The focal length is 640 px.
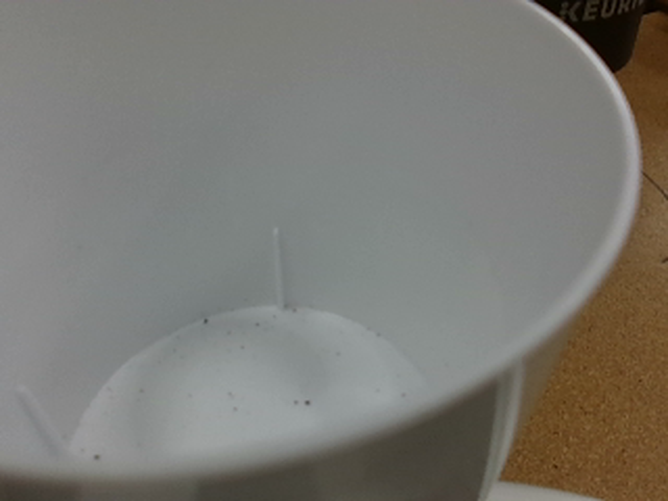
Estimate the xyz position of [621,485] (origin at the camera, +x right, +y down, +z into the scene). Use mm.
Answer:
(160, 136, 373)

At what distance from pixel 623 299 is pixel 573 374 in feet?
0.296

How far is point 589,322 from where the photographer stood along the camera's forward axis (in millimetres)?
469

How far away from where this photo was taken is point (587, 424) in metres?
0.405

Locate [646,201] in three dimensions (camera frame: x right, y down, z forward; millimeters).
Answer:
(271, -43, 578)

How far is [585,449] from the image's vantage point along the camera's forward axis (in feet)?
1.283

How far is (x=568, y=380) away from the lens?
430 mm

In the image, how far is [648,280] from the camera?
501 millimetres

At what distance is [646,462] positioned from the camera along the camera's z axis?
38.4 centimetres

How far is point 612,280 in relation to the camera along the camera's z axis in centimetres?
50.2

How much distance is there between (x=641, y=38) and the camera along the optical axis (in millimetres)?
842

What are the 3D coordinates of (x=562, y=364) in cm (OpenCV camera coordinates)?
(15.0, 7.9, 44.1)

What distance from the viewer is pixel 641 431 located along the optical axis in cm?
40.1

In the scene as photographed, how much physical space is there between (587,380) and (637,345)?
0.053m
